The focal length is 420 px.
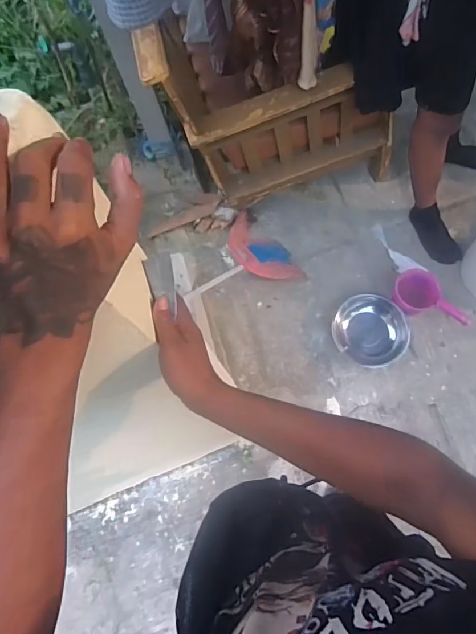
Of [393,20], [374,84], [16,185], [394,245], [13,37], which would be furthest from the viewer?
[394,245]

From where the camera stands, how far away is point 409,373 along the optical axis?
4.492 ft

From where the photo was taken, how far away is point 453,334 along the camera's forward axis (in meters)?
1.36

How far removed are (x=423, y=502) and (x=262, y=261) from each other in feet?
3.87

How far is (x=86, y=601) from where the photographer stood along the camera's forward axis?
159.5 centimetres

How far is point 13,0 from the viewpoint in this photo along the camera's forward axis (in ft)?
3.82

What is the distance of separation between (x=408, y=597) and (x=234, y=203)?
133.5 centimetres

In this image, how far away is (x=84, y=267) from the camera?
261 mm

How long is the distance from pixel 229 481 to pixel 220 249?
31.40 inches

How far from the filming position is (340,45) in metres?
1.04

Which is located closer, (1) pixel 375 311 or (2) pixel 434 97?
(2) pixel 434 97

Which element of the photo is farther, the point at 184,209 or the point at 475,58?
the point at 184,209

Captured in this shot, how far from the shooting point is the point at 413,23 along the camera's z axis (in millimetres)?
876

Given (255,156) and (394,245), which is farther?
(394,245)

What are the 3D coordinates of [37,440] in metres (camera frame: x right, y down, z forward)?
(-0.128, 0.078, 0.293)

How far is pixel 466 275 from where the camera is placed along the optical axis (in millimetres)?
1364

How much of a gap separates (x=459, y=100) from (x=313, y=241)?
0.68 meters

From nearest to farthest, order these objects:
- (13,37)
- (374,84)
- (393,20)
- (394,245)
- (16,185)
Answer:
(16,185) < (393,20) < (374,84) < (13,37) < (394,245)

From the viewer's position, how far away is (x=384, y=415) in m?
1.37

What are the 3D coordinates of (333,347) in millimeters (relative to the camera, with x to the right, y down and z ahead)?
(326, 94, 1411)

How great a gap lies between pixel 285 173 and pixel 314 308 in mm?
493

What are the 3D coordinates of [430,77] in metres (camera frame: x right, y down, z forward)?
(0.503, -0.627, 0.999)

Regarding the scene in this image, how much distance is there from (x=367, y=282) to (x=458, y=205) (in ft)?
1.45
